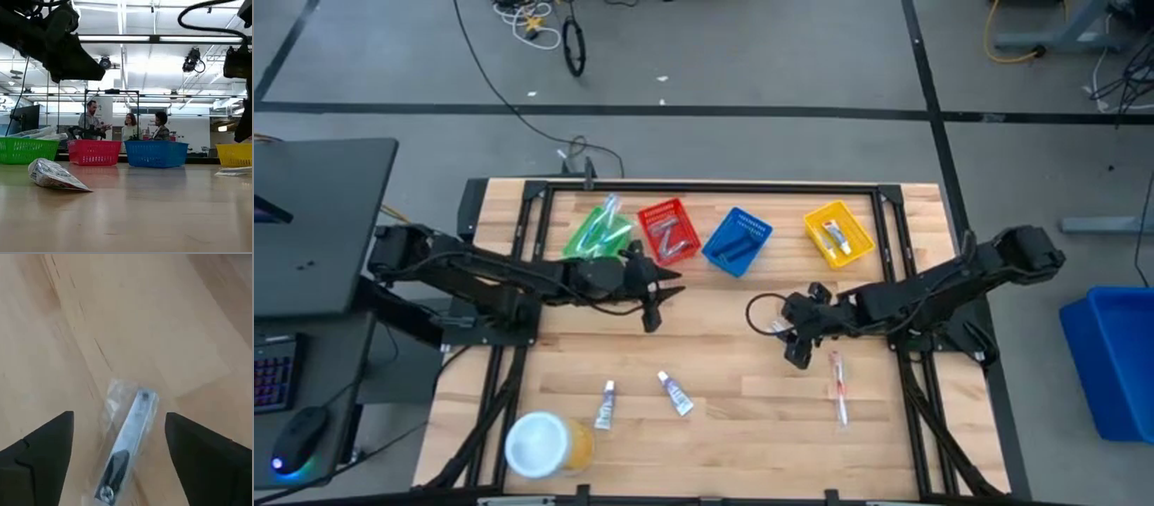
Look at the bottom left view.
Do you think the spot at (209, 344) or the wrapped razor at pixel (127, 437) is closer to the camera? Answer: The wrapped razor at pixel (127, 437).
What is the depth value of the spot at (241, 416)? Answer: Approx. 0.163 meters.
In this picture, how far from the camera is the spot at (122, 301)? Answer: Approx. 0.182 meters.
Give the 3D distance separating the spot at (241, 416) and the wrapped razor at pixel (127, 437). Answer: Approx. 0.080 meters.
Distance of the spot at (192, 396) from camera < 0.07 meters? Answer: No.
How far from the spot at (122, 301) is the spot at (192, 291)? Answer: Approx. 0.056 meters.
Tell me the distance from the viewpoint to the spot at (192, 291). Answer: Approx. 0.185 meters.
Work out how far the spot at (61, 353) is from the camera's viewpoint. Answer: Approx. 0.171 meters.
